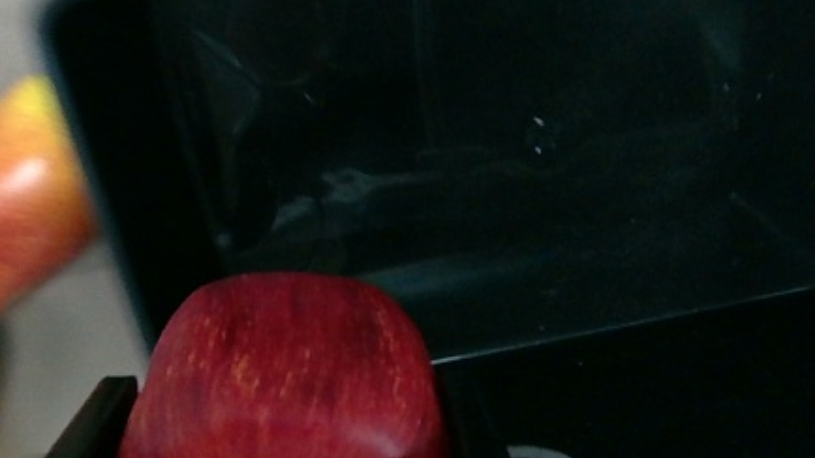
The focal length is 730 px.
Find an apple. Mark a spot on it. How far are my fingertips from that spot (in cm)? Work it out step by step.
Where the fingertips would meet: at (290, 405), depth ≈ 16.4 cm
Apple: at (286, 436), depth ≈ 11.8 cm
Forward = object depth − fingertip depth = 11.8 − 16.4 = -4.6 cm
Right of the fingertips ≈ 0.2 cm
Down from the fingertips ≈ -1.2 cm
Distance = √(forward² + right² + down²) = √((-4.6)² + 0.2² + (-1.2)²) = 4.8 cm
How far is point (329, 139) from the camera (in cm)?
30.7
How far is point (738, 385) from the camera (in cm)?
33.4
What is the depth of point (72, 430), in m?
0.13
